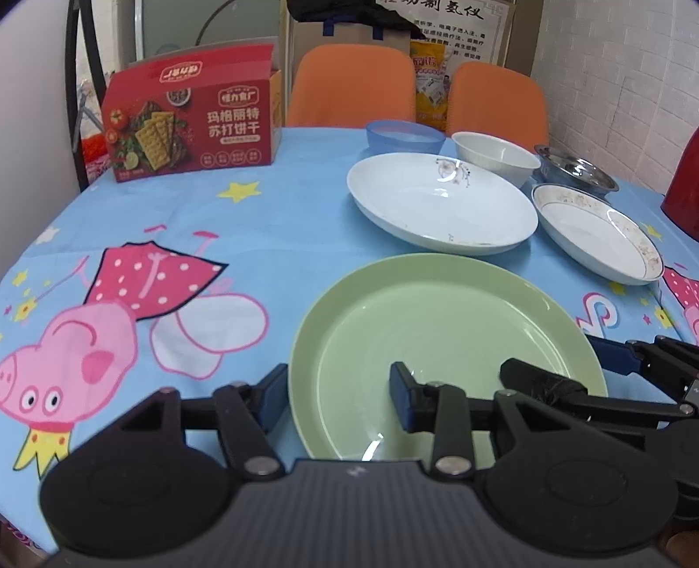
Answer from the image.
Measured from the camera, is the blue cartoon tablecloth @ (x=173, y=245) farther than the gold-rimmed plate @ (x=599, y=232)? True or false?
false

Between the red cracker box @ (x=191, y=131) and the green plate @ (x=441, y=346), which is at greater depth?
red cracker box

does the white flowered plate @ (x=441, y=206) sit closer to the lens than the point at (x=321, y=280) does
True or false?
false

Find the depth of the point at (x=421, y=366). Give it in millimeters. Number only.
165

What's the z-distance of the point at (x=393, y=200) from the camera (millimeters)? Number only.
309

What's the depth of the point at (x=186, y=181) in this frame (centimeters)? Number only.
34.1

